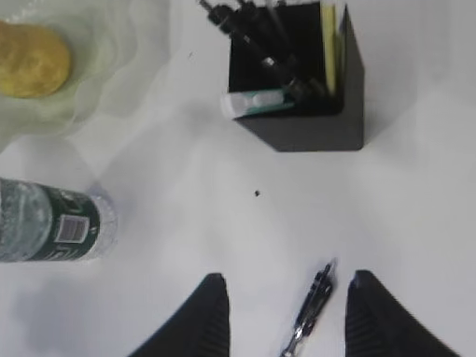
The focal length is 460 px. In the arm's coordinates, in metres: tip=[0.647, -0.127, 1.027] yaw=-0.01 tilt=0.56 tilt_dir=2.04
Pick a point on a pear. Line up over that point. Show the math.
Pear: at (27, 58)
Where the gripper would land: (366, 241)
Gap right in the image ≈ -0.283 m
Gap up in the image ≈ 0.157 m
Image right, in the arm's axes = (cos(yaw), sin(yaw)) = (cos(-0.01), sin(-0.01)) = (1.000, -0.010)
Image up, in the arm's axes = (-sin(yaw), cos(yaw)) = (0.010, 1.000)
Move = gap right * image right + gap up * image up = -0.283 * (1.000, -0.010) + 0.157 * (0.010, 1.000) = (-0.281, 0.160) m
Target = tip + move = (0.647, -0.127) + (-0.281, 0.160) = (0.366, 0.033) m
Distance to move = sqrt((-0.281)^2 + 0.160^2) = 0.323 m
Lined up before moving (within 0.02 m)? 0.323 >= 0.02, so no
